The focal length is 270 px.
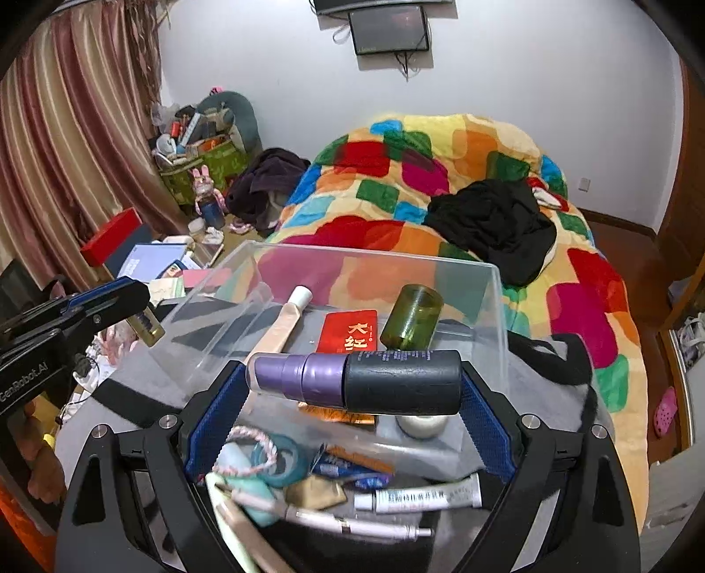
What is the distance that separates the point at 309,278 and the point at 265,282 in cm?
6.7

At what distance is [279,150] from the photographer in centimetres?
94.5

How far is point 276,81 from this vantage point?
4.185 feet

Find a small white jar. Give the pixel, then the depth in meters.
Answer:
[421,426], 0.163 meters

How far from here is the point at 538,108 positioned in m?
0.976

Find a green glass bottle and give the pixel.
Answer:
(412,318)

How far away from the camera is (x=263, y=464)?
0.494 feet

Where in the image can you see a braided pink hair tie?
(251, 450)

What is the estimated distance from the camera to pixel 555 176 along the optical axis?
0.613m

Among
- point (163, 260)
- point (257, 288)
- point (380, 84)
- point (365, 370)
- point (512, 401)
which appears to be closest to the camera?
point (365, 370)

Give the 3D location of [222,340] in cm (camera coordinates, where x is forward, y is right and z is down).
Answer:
(26.2, -13.0, 5.0)

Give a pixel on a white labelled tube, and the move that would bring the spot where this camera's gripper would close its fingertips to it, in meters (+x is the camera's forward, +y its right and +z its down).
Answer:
(419, 497), offset (0.002, 0.044, 0.092)

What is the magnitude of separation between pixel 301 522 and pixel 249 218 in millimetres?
990

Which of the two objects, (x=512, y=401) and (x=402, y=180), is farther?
(x=402, y=180)

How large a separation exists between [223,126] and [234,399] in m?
1.863

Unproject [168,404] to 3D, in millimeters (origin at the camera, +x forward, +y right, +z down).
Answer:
(210, -175, 111)

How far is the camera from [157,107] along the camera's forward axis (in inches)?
49.58

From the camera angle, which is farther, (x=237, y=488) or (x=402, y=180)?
(x=402, y=180)

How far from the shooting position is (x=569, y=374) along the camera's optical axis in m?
0.172

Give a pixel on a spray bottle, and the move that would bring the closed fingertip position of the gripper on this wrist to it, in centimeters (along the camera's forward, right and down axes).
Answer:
[357,381], offset (-3.4, 0.3, -0.4)

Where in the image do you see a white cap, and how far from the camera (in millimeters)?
(300, 297), 284 millimeters

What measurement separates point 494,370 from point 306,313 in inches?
7.85

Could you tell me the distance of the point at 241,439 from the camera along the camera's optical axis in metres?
0.184
